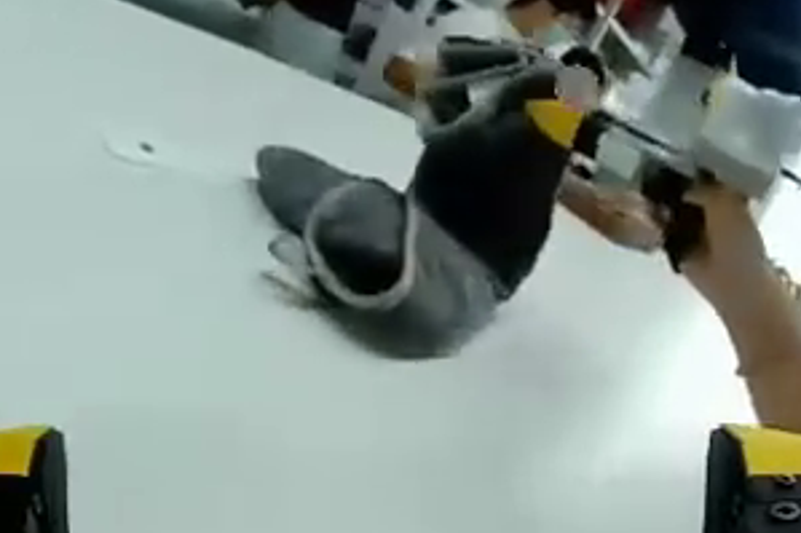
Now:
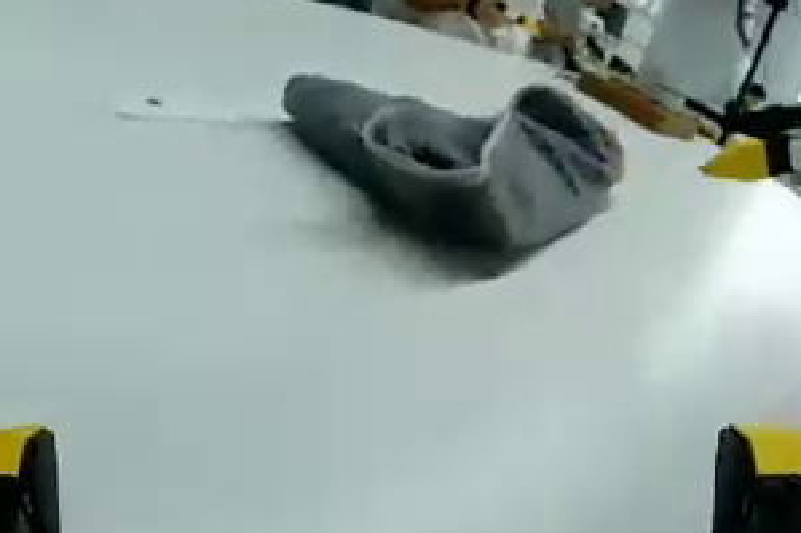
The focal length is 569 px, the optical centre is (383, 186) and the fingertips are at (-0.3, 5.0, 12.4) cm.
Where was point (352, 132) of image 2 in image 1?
[313, 203]
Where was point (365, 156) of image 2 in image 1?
[321, 227]
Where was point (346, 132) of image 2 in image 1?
[308, 202]
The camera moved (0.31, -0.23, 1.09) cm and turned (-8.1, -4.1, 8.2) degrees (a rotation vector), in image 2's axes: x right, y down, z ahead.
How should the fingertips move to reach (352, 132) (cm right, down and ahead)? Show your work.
Same point in image 1: (313, 203)
Lens distortion: small
Corrected for the turn = (313, 203) rotated by (8.1, 4.1, -8.2) degrees = (351, 130)
Shift in y = 130 - 132 = -2 px, too small to triangulate
Depth by eye: about 33.8 cm
Right of the camera = (x - centre x) * depth / focal length = (352 - 383) * 33.8 / 569 = -1.8 cm
Down from the camera = (y - centre y) * depth / focal length = (132 - 186) * 33.8 / 569 = -3.2 cm
From the fingertips = (right, down, depth) - fingertips = (-1.8, -3.2, 33.8) - (-0.3, 5.0, 12.4) = (-1.5, -8.2, 21.4) cm
Between the fingers? no
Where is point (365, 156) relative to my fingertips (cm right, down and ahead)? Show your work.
Same point in image 1: (321, 227)
Lens distortion: small
Corrected for the turn = (321, 227) rotated by (8.1, 4.1, -8.2) degrees = (363, 152)
Shift in y = 152 - 156 = -4 px, too small to triangulate
Depth by eye: about 31.5 cm
Right of the camera = (x - centre x) * depth / focal length = (365 - 383) * 31.5 / 569 = -1.0 cm
Down from the camera = (y - centre y) * depth / focal length = (156 - 186) * 31.5 / 569 = -1.7 cm
From the fingertips = (right, down, depth) - fingertips = (-1.0, -1.7, 31.5) - (-0.3, 5.0, 12.4) = (-0.7, -6.7, 19.1) cm
Between the fingers? no
